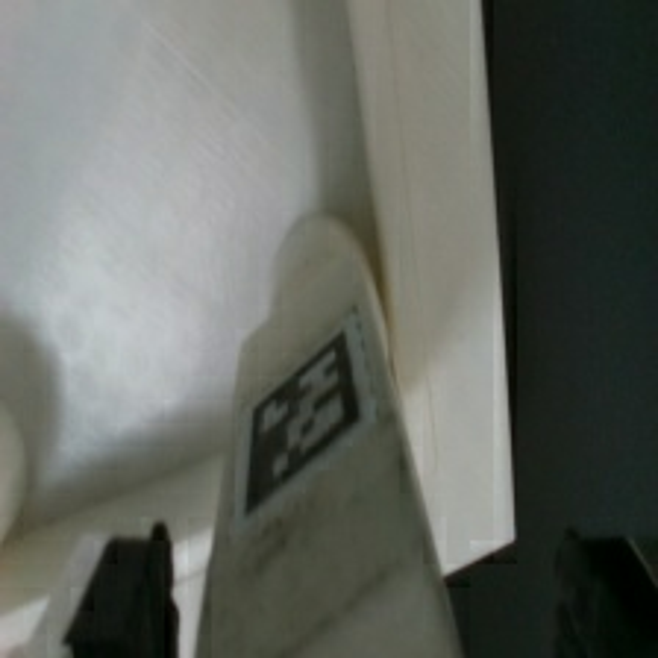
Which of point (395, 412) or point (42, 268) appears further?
point (42, 268)

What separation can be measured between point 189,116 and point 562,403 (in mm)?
129

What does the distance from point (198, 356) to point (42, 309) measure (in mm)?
45

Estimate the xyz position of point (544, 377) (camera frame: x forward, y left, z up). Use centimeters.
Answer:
(15.4, -7.0, -1.0)

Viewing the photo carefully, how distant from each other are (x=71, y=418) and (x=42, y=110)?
52 millimetres

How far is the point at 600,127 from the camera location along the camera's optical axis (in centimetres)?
13.8

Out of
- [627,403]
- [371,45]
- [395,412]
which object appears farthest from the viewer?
[627,403]

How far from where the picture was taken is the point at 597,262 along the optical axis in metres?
0.147

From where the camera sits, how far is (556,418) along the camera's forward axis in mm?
158

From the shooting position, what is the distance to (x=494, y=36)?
131 millimetres

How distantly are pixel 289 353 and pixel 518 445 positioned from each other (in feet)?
0.326

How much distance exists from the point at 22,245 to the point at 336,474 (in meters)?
0.115

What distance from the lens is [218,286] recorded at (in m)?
0.138

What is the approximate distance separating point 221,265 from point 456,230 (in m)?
0.067

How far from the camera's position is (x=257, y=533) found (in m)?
0.066

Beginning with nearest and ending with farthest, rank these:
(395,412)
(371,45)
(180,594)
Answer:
(395,412) < (371,45) < (180,594)

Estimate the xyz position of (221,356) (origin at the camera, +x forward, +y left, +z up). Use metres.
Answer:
(0.142, 0.034, -0.006)

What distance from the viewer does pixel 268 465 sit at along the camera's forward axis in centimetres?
7.4

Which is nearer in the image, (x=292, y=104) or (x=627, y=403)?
(x=292, y=104)

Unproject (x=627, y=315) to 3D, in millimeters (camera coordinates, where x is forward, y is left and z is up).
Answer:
(151, -95, 1)

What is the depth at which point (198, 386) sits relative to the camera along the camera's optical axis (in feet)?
0.469

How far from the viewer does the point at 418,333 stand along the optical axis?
0.391ft

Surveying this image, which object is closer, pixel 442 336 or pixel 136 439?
pixel 442 336
